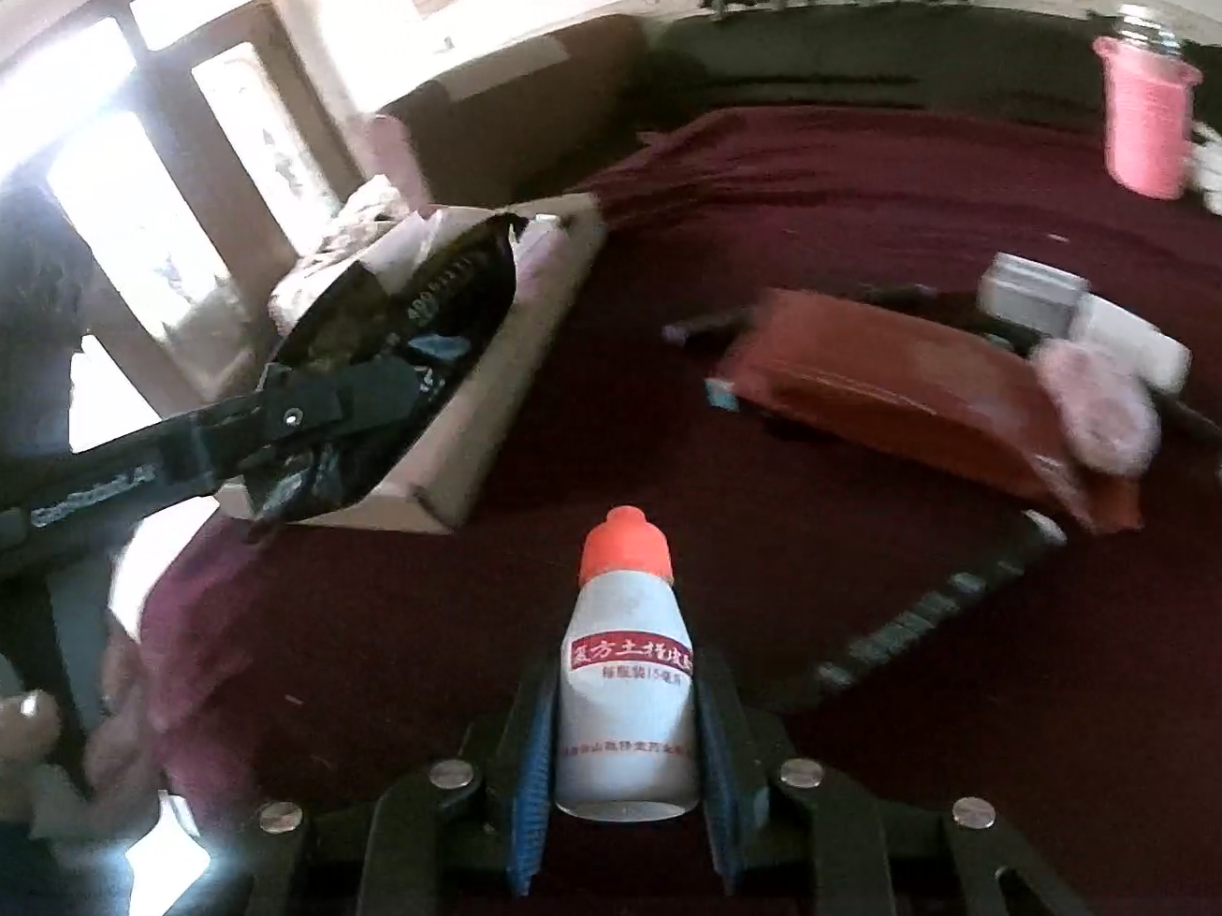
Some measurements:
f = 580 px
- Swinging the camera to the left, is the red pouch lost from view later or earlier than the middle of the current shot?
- Earlier.
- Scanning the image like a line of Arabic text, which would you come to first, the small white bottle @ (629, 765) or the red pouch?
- The red pouch.
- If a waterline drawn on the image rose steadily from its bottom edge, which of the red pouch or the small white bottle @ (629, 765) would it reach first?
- The small white bottle.
